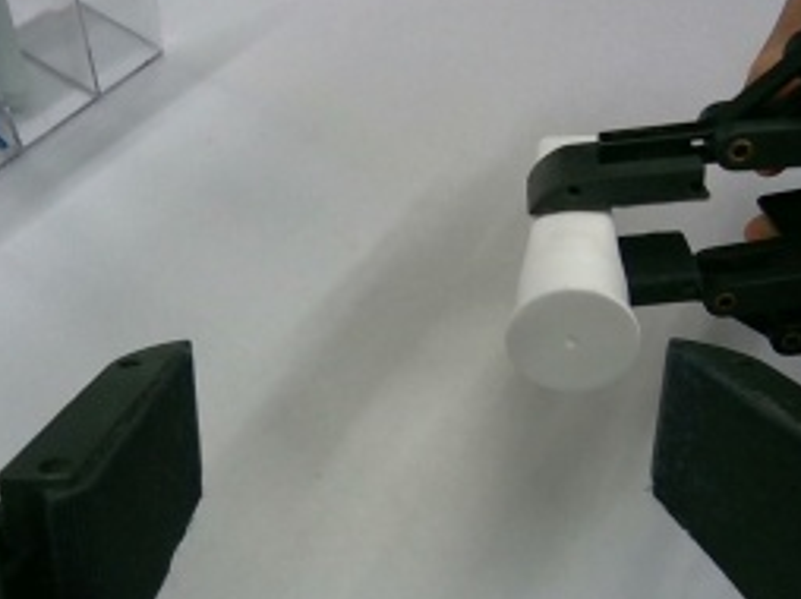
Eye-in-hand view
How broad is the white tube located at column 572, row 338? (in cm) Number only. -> 2.0
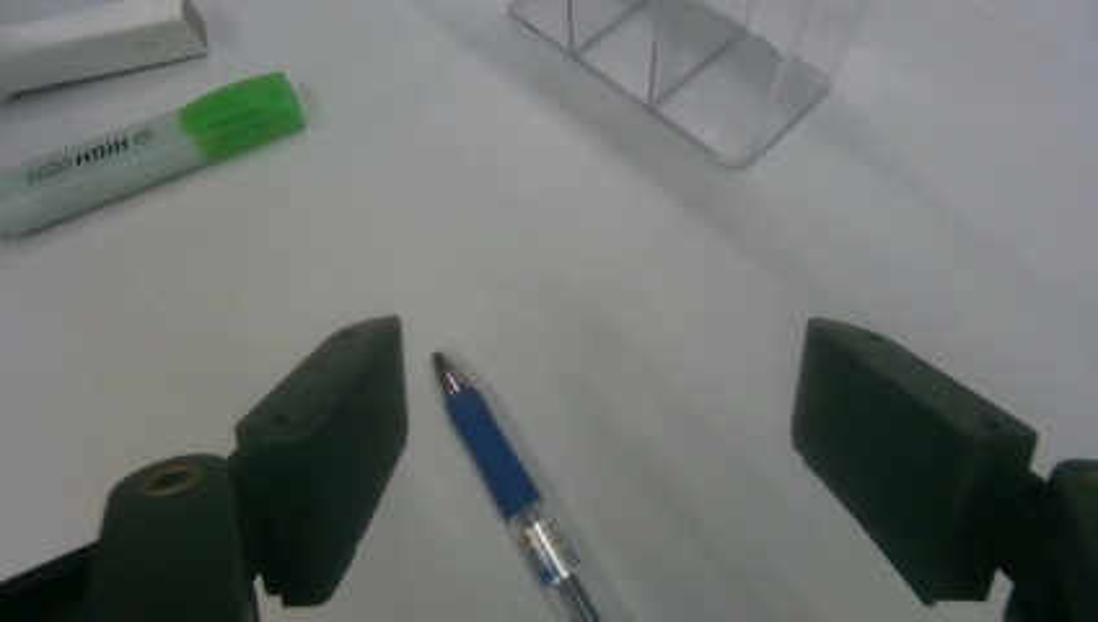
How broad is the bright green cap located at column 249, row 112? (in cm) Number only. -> 2.3
